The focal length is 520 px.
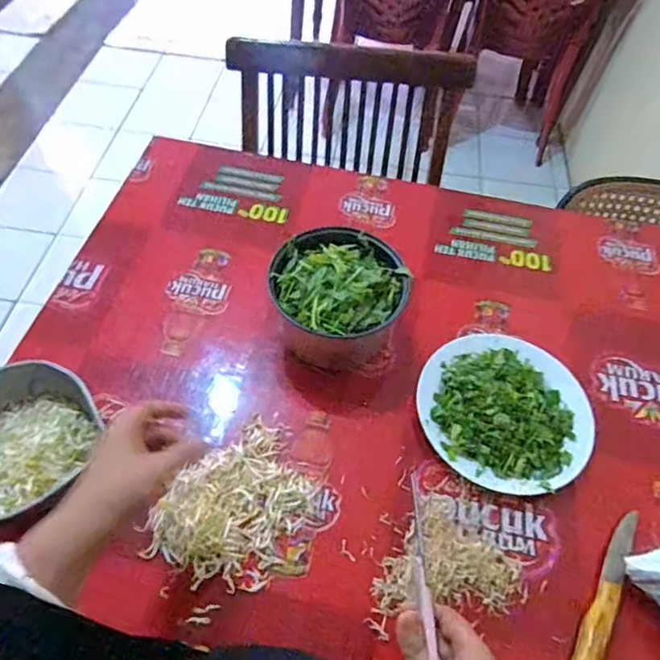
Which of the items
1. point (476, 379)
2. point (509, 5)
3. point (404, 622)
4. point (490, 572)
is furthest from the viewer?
point (509, 5)

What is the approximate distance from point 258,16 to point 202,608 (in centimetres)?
253.7

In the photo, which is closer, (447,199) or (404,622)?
(404,622)

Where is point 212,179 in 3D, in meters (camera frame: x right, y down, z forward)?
(-0.204, -0.260, 0.908)

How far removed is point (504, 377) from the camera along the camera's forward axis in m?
0.684

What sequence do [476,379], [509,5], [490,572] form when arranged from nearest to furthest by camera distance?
1. [490,572]
2. [476,379]
3. [509,5]

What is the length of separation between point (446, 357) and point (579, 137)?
169.9cm

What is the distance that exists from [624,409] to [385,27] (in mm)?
1454

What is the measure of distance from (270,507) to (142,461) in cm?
20.6

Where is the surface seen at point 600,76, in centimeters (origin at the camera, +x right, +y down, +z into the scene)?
(96.4, -90.4, 186.6)

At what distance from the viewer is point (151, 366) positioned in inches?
27.56

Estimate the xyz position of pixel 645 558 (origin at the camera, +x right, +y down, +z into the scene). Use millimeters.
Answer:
(334, 241, 554)

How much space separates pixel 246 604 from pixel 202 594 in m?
0.048

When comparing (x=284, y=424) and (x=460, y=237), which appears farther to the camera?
(x=460, y=237)

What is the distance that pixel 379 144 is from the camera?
3.367 feet

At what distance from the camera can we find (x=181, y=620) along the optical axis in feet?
1.761

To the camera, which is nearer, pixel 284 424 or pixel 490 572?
pixel 490 572

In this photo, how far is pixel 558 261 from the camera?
83.7 centimetres

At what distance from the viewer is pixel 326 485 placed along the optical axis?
624 mm

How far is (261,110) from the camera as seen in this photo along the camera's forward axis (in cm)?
100.2

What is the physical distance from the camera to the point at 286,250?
27.32 inches

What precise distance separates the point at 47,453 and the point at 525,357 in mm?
602

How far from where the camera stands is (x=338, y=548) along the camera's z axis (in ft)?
1.917
